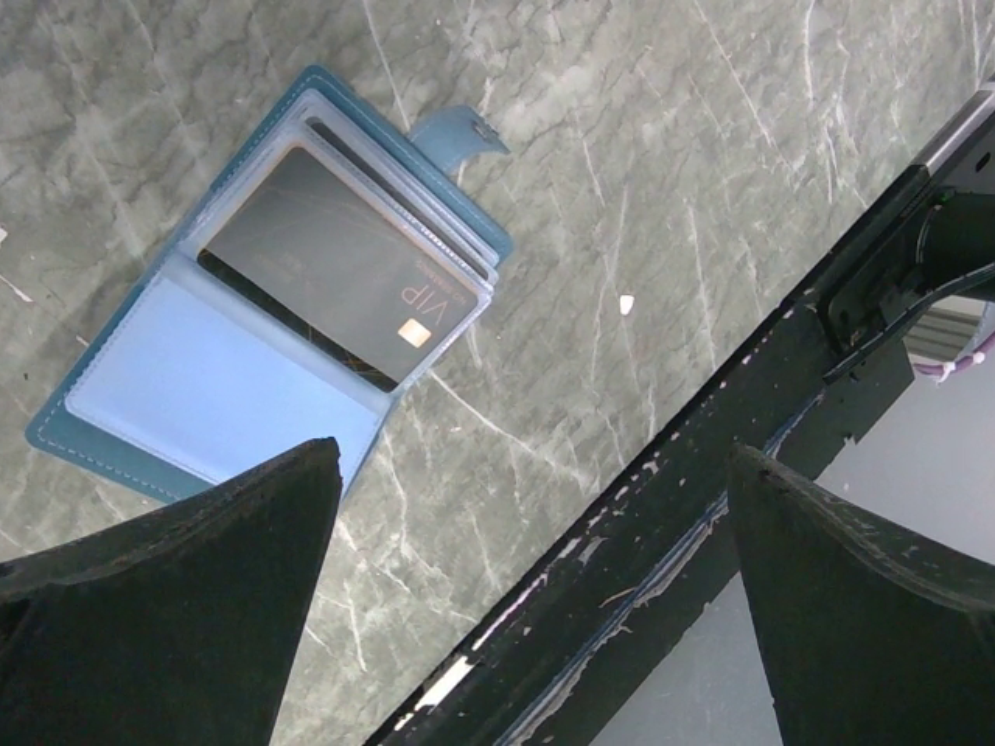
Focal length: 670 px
For a 9.5 centimetres opening, is the dark grey card at [314, 249] narrow enough? -> Yes.
What depth would a depth sensor at the camera report for the dark grey card at [314, 249] in cm? -> Maybe 23.4 centimetres.
What size is the dark grey card at [314, 249] along its longest edge in cm? -> I'd guess 8.4 centimetres.
